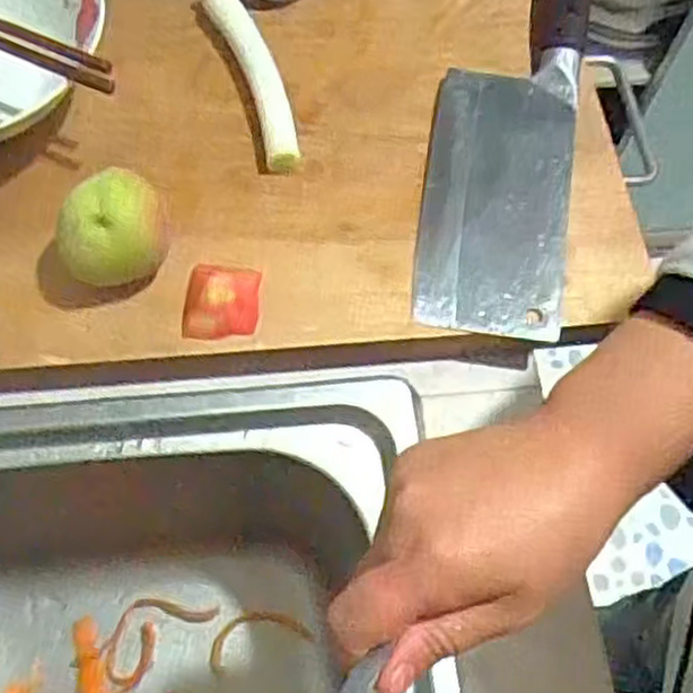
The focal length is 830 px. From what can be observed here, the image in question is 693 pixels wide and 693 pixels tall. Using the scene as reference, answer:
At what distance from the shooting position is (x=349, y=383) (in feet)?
1.568

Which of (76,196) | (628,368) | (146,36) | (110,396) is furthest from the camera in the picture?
(146,36)

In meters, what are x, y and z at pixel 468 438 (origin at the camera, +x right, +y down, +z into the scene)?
(0.047, 0.036, 0.320)

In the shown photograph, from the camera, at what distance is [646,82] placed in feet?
3.499

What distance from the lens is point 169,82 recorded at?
54.5cm

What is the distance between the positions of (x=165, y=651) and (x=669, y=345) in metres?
0.432

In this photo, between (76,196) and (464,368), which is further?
(464,368)

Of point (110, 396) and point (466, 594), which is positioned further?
point (110, 396)

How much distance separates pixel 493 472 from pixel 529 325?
0.197 meters

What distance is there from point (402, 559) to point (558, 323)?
0.773ft

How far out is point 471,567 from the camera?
0.909ft

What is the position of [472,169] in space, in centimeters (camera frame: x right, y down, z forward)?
(7.8, -10.9, 52.3)

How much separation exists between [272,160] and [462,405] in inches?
7.40

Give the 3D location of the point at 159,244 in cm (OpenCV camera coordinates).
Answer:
(-9.8, -5.3, 43.3)

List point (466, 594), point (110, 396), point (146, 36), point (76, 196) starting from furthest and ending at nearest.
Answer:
point (146, 36) → point (110, 396) → point (76, 196) → point (466, 594)

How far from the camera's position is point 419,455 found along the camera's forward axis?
31.5 centimetres

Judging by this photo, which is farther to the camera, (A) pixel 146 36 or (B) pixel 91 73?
(A) pixel 146 36

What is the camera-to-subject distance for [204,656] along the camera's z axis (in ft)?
1.908

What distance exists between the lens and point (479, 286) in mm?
483

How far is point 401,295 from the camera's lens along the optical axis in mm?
477

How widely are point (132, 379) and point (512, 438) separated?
248 millimetres

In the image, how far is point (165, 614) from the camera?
59.1 centimetres

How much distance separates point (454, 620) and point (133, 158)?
1.179 ft
